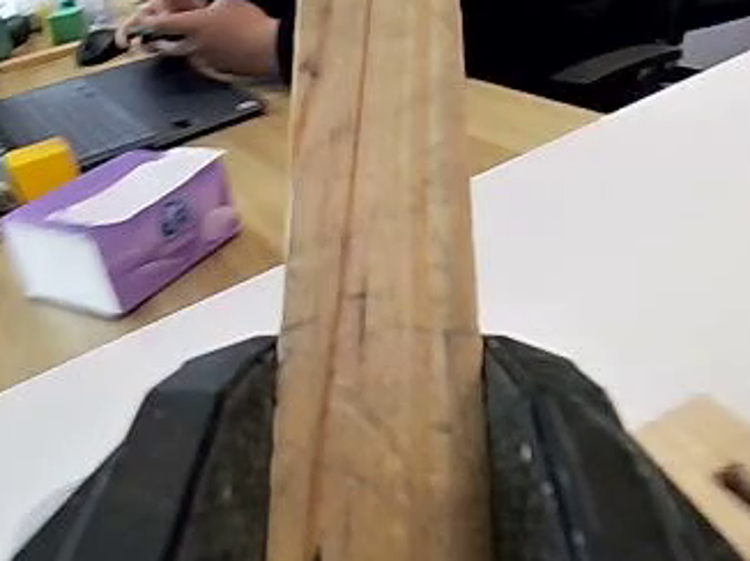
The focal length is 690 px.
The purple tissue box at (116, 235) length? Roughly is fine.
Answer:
16cm
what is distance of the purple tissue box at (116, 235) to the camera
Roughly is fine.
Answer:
45cm
